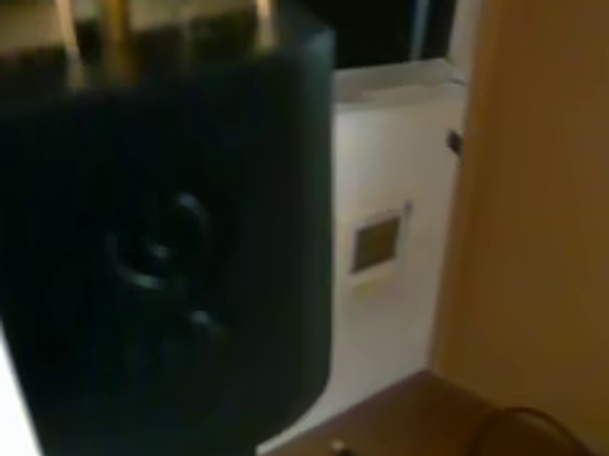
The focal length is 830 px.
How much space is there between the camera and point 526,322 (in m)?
1.01

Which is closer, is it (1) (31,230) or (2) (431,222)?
(1) (31,230)

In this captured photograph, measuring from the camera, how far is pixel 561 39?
0.91 metres

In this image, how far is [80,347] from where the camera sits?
6.1 cm

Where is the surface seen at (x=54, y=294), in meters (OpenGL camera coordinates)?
(-0.018, -0.005, -0.059)

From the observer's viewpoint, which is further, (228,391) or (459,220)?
(459,220)

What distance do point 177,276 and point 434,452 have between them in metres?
0.93

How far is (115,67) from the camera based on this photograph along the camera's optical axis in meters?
0.06

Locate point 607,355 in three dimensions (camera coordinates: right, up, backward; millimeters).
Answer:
(338, -144, -949)

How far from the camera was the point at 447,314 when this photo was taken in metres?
1.08

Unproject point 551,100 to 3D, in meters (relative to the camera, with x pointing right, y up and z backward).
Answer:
(0.269, 0.139, -0.937)

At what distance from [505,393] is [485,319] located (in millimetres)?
96

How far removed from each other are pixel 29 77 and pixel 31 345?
0.065 feet

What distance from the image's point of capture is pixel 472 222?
1.03 metres

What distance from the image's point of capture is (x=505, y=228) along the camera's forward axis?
3.298 feet

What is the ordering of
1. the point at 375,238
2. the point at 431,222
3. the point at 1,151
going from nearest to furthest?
the point at 1,151 < the point at 375,238 < the point at 431,222

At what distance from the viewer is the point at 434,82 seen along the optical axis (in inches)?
37.96

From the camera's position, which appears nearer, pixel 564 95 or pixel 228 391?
pixel 228 391

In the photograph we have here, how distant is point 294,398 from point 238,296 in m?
0.01

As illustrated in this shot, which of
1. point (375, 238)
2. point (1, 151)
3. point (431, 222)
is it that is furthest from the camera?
point (431, 222)

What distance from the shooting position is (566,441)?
3.230 ft

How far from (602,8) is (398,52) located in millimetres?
214

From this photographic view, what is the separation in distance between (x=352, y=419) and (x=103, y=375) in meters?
0.95
